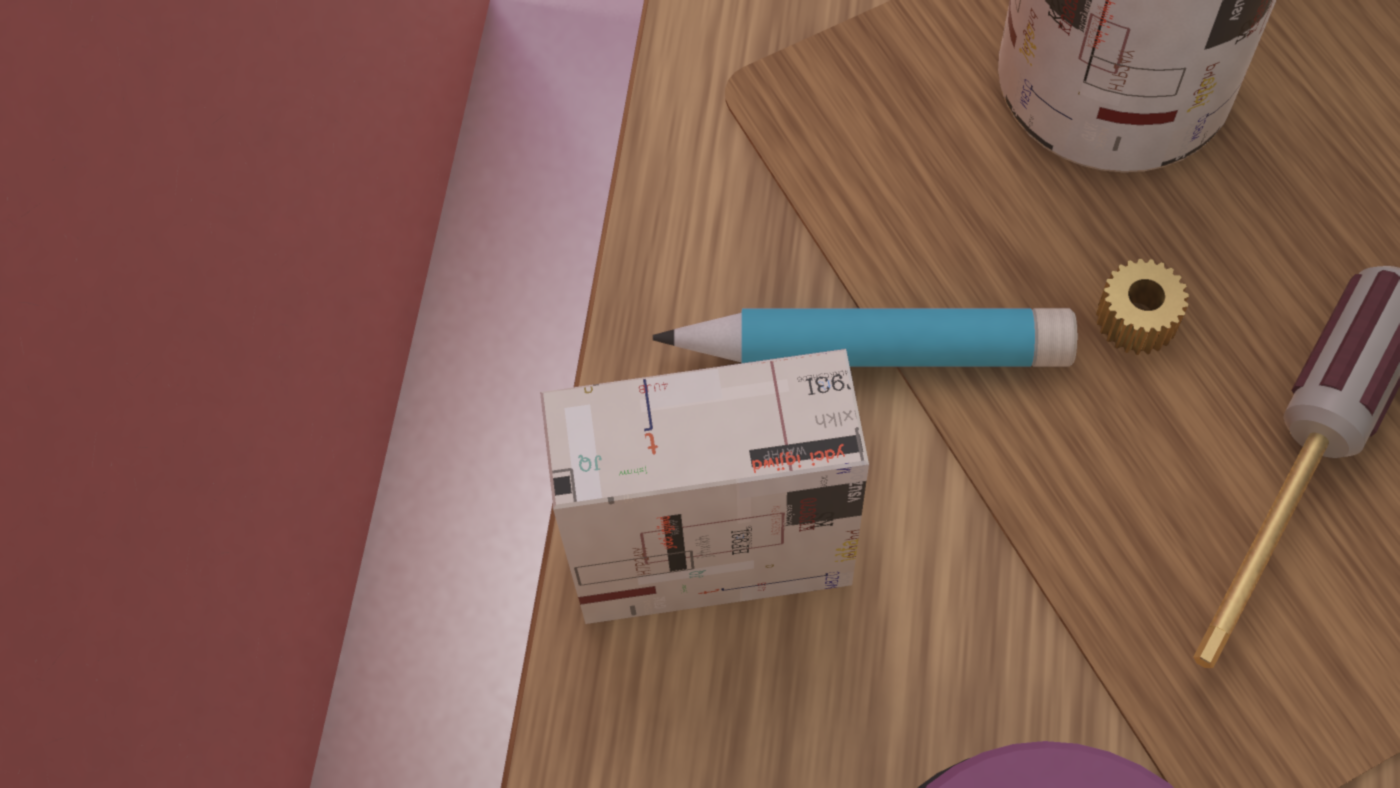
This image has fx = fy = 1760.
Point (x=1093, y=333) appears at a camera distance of 52.2 cm.
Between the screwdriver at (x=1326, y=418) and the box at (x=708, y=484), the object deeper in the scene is the screwdriver.
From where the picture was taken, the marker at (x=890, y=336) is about 50.5 cm away.
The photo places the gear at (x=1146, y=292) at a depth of 51.9 cm.
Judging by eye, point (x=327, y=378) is 104.8 cm from the camera.
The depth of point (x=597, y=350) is 52.7 cm.
